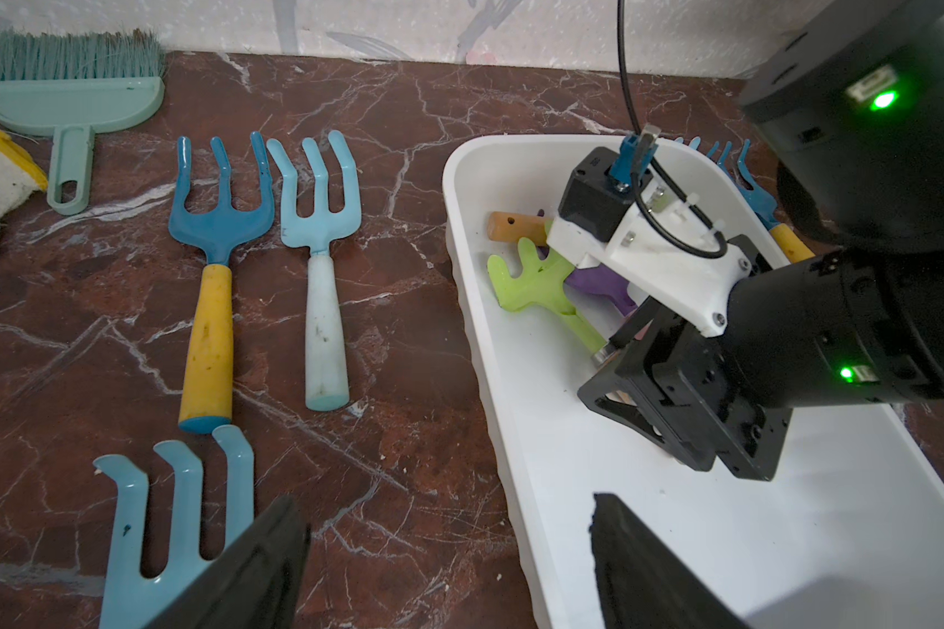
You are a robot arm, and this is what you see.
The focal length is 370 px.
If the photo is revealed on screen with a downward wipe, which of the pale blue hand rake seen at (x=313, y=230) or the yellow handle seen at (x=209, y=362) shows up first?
the pale blue hand rake
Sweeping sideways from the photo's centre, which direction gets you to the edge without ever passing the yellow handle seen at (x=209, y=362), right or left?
right
